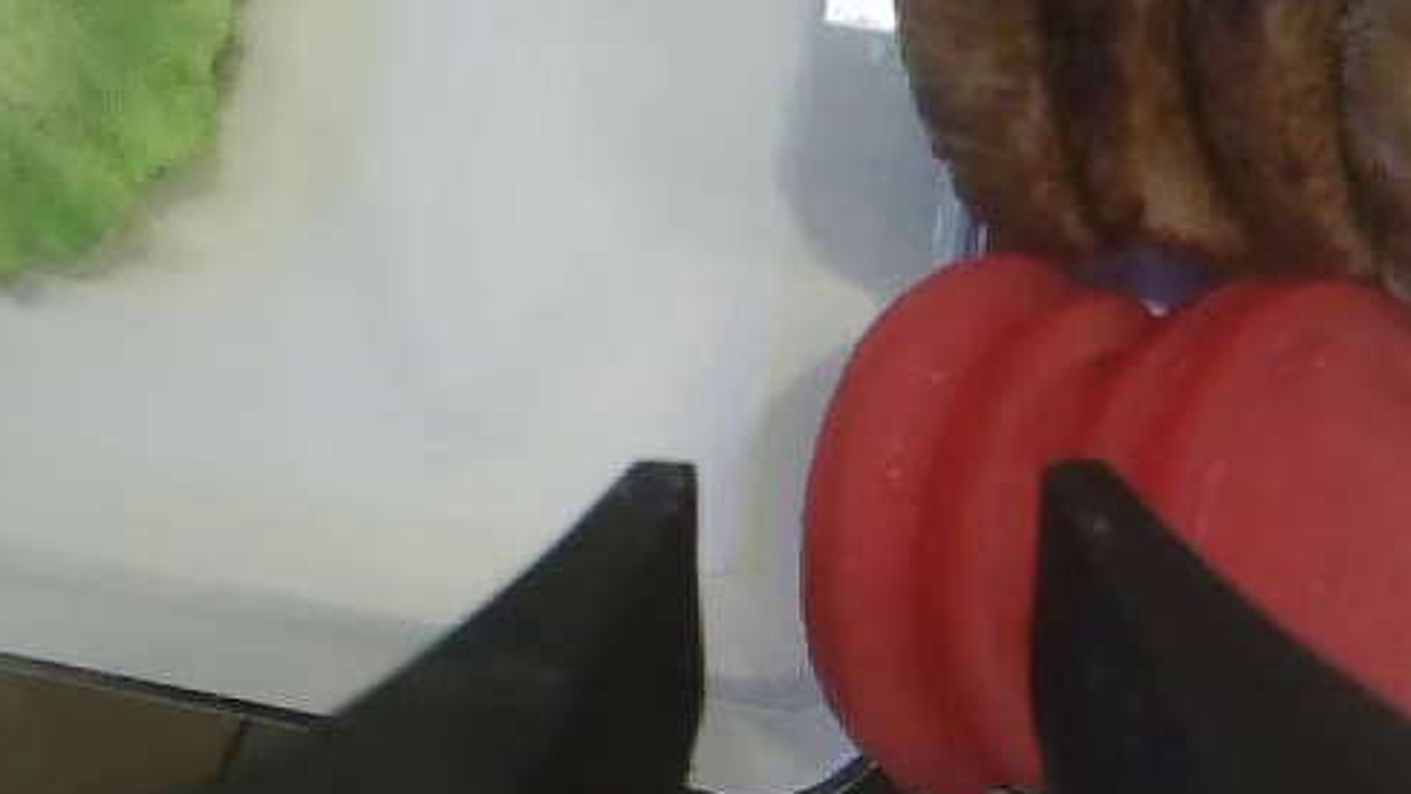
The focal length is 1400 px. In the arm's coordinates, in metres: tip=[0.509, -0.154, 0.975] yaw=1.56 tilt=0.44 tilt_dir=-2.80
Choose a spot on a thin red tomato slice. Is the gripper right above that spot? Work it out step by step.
Thin red tomato slice: at (930, 342)
Spot straight below the gripper: (951, 469)
Gap right in the image ≈ -0.003 m
Gap up in the image ≈ 0.018 m
Image right, in the arm's axes = (cos(yaw), sin(yaw)) = (cos(1.56), sin(1.56)) = (0.011, 1.000)
Image up, in the arm's axes = (-sin(yaw), cos(yaw)) = (-1.000, 0.011)
Move = gap right × image right + gap up × image up = -0.003 × (0.011, 1.000) + 0.018 × (-1.000, 0.011) = (-0.018, -0.003) m
Goal = tip + move = (0.509, -0.154) + (-0.018, -0.003) = (0.491, -0.157) m
Distance to move = √((-0.018)² + (-0.003)²) = 0.018 m
Lined up (within 0.02 m)? 0.018 < 0.02, so yes
